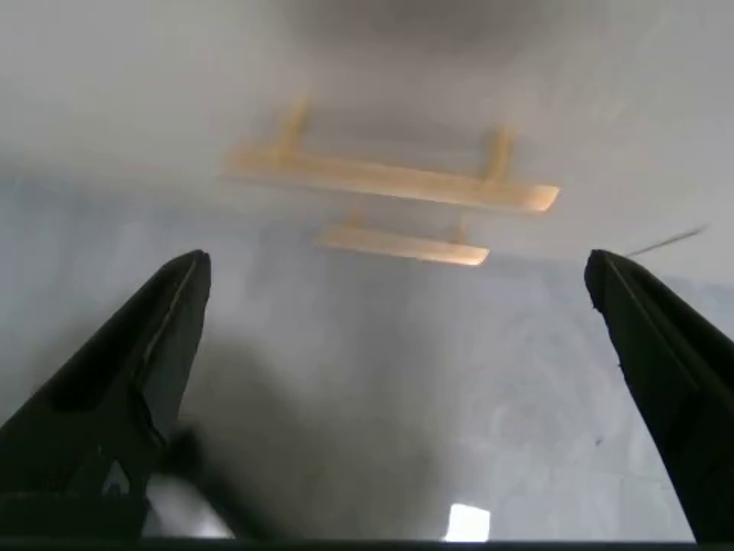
Input: For this image, determine the depth of the surface at column 482, row 508. [cm] Roughly is fine.
Output: About 60 centimeters
Input: How far is the surface at column 37, row 316 from where the picture was taken? [cm] Roughly is fine.
Output: About 68 centimeters
Input: Tell me the distance between the surface at column 483, row 329 and the surface at column 37, row 316. [cm] Roughly is fine.
Output: About 60 centimeters
Input: Distance, the surface at column 300, row 268 to the surface at column 638, row 487? [cm] Roughly is fine.
Output: About 48 centimeters
Input: Can you tell how far the surface at column 532, row 375 is from the camera? [cm] Roughly is fine.
Output: About 61 centimeters
Input: If you measured straight from the surface at column 74, row 305 to the surface at column 532, row 375 with a ruler, what would you get? [cm] Roughly is fine.
Output: About 61 centimeters
